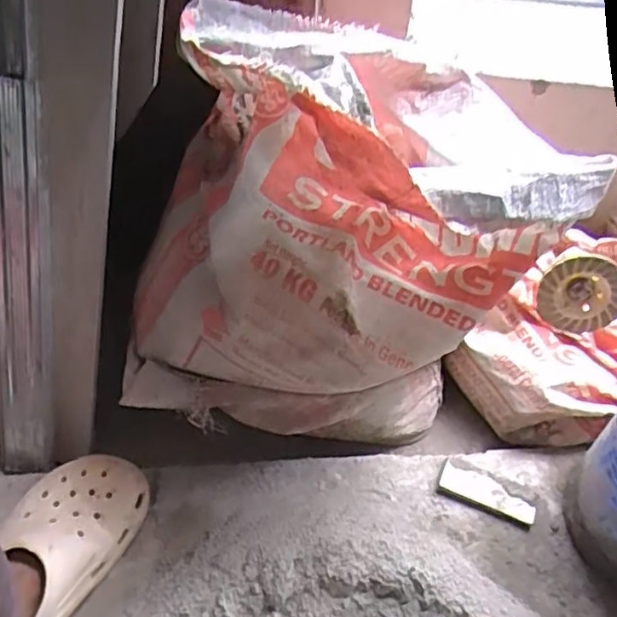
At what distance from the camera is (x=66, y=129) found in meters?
0.56

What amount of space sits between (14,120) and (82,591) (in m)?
0.42

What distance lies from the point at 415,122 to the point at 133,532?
470 millimetres

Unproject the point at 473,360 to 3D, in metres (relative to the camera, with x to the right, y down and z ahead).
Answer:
(0.192, 0.060, 0.763)

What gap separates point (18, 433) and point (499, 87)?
67.5 centimetres

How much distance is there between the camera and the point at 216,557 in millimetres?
630

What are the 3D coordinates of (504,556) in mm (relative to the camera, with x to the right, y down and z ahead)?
(199, 251, 667)

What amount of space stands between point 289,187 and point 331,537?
1.151 ft

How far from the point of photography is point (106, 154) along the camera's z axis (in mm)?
592

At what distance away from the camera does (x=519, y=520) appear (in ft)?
2.26

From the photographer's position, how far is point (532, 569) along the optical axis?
0.66m

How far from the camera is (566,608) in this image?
63.8 cm

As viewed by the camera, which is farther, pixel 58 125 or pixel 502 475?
pixel 502 475

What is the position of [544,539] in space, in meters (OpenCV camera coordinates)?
(0.244, 0.239, 0.681)

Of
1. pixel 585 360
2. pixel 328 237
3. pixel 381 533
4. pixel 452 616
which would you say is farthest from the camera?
pixel 585 360

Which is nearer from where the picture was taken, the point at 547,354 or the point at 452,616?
the point at 452,616

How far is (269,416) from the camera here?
2.186ft

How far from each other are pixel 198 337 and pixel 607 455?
0.40 meters

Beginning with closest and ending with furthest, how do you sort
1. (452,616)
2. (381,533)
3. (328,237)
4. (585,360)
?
1. (328,237)
2. (452,616)
3. (381,533)
4. (585,360)

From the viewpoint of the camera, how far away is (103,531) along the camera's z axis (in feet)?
2.01

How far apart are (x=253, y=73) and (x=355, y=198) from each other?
11.9cm

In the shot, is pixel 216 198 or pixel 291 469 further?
pixel 291 469

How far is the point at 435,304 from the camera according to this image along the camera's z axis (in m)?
0.53
